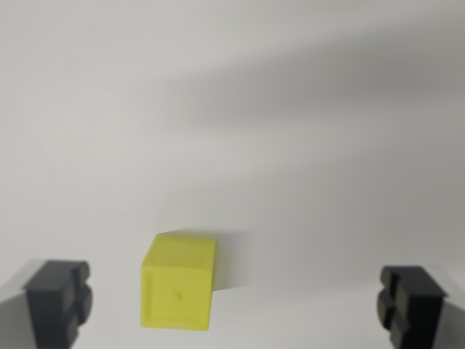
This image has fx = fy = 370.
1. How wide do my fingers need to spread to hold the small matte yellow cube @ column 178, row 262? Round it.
5 centimetres
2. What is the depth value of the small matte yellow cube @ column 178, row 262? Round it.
28 centimetres
